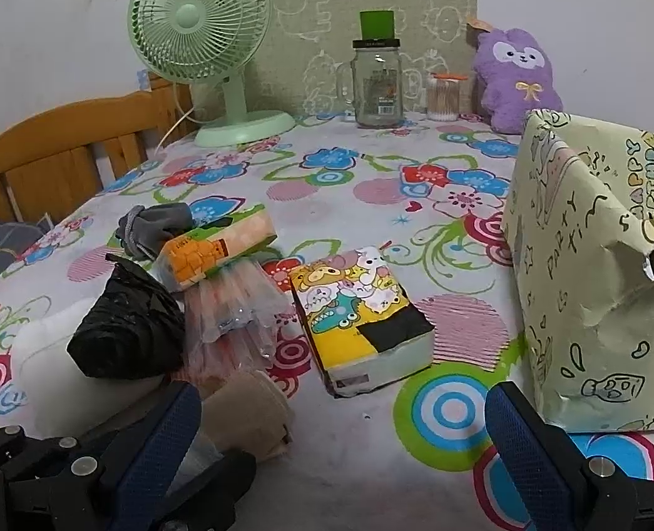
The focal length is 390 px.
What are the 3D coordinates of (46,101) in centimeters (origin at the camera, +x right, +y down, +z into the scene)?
(-71.6, -42.3, 72.3)

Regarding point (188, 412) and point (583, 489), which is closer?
point (583, 489)

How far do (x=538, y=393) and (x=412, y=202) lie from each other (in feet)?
0.711

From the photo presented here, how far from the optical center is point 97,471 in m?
0.064

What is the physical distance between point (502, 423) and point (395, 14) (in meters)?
0.693

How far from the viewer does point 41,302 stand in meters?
0.252

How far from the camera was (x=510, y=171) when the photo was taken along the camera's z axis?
1.242 feet

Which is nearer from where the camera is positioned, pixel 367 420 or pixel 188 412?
pixel 188 412

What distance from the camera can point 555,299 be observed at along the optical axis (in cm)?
12.5

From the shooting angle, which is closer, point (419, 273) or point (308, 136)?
point (419, 273)

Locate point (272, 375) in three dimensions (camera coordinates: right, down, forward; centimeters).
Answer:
(-2.6, 5.2, 17.8)

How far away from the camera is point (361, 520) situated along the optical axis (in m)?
0.114

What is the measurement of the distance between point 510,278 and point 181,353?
194 mm

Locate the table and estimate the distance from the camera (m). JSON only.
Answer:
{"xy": [377, 507], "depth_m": 0.118}

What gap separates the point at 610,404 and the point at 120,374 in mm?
198

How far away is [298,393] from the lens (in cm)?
16.8

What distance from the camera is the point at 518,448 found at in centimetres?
8.4

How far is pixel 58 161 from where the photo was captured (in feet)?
2.561
